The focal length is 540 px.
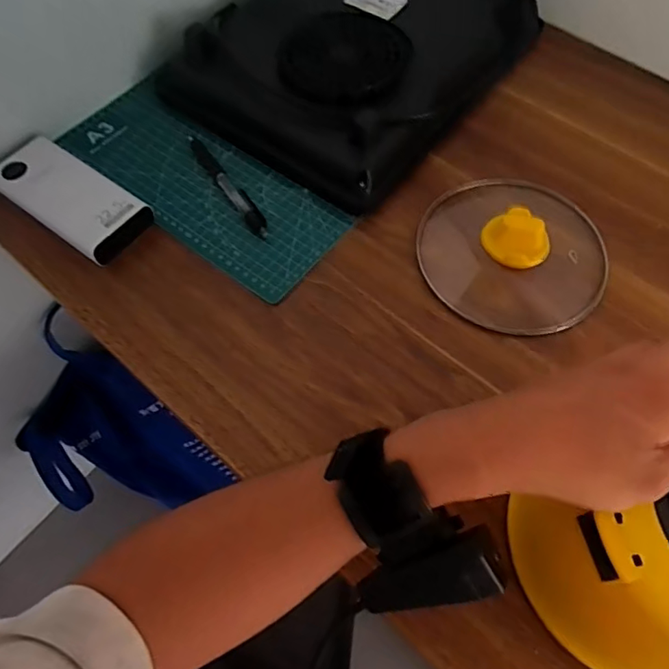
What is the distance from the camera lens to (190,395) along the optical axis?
1.347 ft

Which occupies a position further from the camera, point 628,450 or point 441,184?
point 441,184

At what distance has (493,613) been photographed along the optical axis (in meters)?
0.341

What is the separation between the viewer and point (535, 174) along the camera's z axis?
51.8cm

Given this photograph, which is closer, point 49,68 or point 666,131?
point 666,131

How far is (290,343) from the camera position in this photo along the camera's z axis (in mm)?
428

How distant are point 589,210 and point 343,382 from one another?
28.2cm

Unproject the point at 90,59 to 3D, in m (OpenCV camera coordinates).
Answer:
(-0.350, -0.393, 0.774)

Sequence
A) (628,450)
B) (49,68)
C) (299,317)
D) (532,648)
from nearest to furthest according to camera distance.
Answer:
(628,450) → (532,648) → (299,317) → (49,68)

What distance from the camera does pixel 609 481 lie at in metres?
0.243

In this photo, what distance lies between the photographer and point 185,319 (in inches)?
17.32

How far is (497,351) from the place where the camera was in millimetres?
427

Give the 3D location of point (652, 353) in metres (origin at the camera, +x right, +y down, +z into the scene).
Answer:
(0.168, 0.010, 0.285)

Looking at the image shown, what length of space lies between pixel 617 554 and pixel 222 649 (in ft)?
0.657

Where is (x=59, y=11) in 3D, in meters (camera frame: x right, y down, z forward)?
(-0.364, -0.426, 0.714)

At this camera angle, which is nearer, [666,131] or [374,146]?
[374,146]

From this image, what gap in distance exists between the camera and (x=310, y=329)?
0.435 m

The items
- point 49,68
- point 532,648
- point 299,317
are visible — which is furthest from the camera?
point 49,68

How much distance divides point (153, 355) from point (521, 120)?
1.393 ft

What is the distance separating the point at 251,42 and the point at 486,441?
1.516ft

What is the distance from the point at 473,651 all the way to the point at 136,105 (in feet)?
1.871

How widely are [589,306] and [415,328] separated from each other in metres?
0.148

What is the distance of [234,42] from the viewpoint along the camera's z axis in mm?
525
